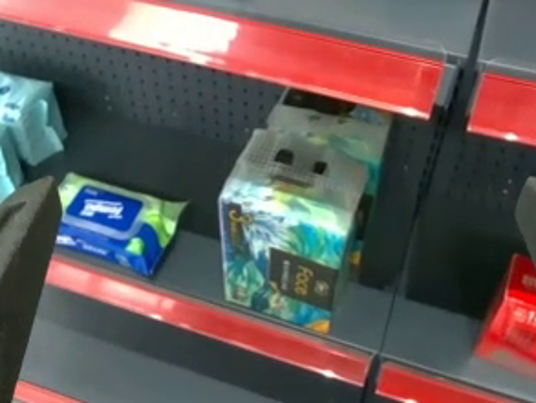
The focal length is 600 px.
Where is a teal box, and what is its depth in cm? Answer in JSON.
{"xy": [295, 184], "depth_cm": 60.5}
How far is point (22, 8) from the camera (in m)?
0.482
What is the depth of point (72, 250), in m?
0.775
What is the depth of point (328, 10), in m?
0.432
